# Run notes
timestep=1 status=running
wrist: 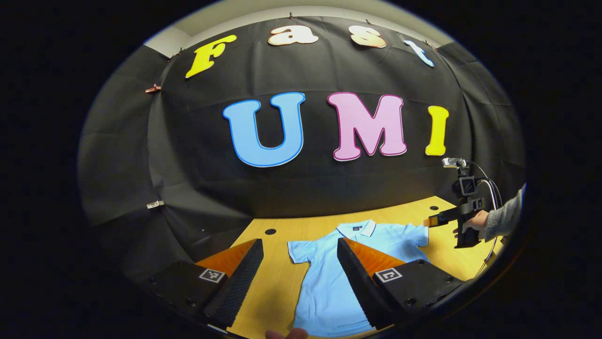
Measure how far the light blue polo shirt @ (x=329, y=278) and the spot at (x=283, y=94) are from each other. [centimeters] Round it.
73 cm
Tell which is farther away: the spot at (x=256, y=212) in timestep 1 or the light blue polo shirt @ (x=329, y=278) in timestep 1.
the spot at (x=256, y=212) in timestep 1
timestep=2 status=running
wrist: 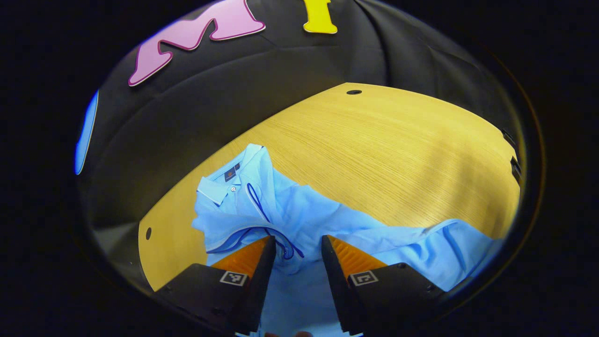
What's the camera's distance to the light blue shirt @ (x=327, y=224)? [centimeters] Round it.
15 cm
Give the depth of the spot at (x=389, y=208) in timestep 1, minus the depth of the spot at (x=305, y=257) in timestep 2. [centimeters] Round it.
53 cm
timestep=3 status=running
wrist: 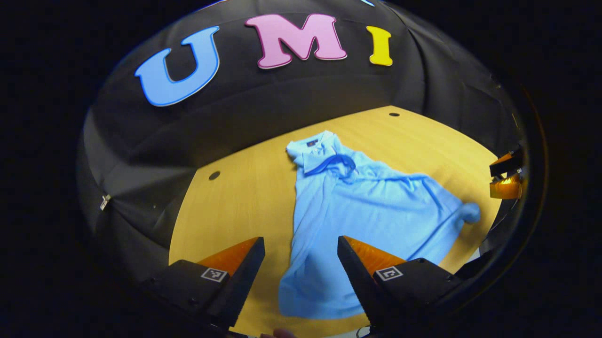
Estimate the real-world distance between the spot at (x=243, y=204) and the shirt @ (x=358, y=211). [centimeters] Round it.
26 cm
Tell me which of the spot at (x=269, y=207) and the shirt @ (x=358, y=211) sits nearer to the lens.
the shirt @ (x=358, y=211)
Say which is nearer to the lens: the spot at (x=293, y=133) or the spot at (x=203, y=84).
the spot at (x=203, y=84)
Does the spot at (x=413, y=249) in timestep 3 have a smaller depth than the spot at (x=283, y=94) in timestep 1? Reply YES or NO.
YES
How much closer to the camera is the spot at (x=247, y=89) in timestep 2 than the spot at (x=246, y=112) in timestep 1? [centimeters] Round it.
23 cm
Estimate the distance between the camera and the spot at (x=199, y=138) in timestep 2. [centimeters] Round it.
32 cm
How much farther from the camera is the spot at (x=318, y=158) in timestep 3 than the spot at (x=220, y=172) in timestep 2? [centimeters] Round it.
7 cm
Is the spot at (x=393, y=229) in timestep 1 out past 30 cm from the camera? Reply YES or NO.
YES
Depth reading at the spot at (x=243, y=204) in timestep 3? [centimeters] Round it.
35 cm
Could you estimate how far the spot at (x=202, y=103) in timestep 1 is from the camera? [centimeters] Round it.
51 cm
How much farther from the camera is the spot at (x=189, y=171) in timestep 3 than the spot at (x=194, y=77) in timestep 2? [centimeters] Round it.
35 cm
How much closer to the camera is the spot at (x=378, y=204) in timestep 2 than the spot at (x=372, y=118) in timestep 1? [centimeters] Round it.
37 cm
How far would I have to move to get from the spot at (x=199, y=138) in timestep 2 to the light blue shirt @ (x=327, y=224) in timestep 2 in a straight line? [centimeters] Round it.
37 cm
